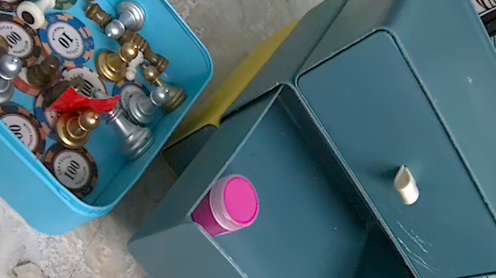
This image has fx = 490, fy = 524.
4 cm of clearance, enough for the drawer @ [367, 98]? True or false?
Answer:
False.
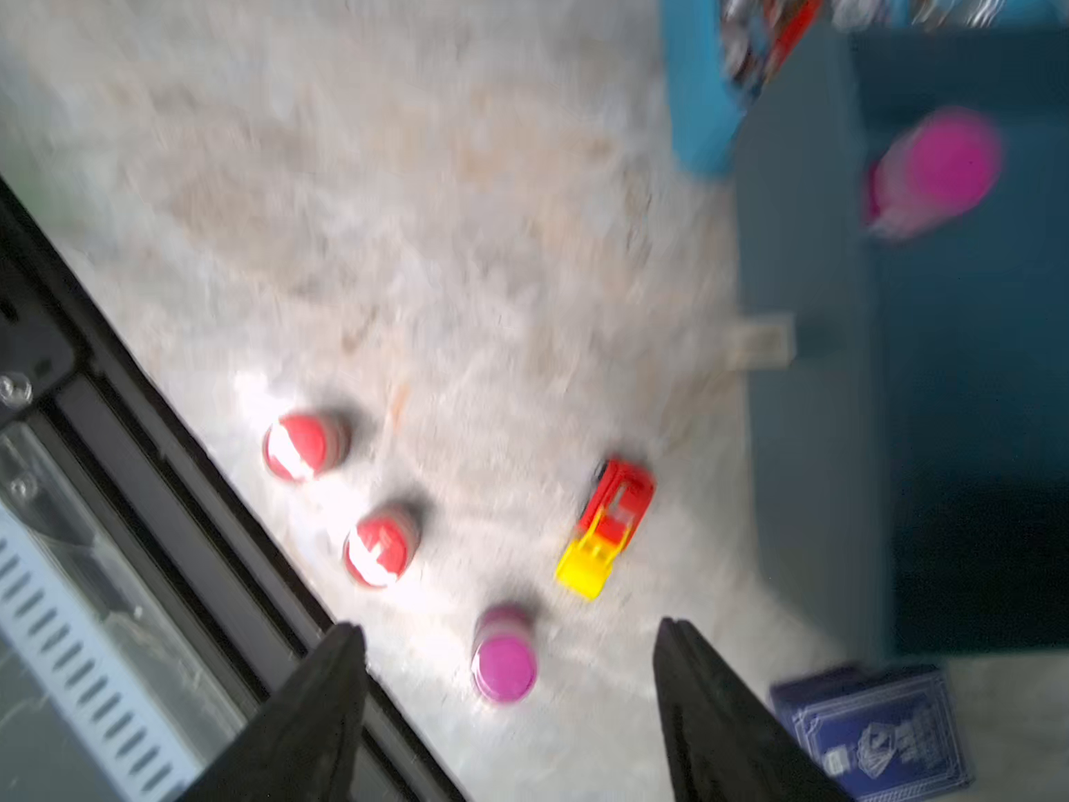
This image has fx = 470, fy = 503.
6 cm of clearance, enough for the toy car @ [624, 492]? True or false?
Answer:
True.
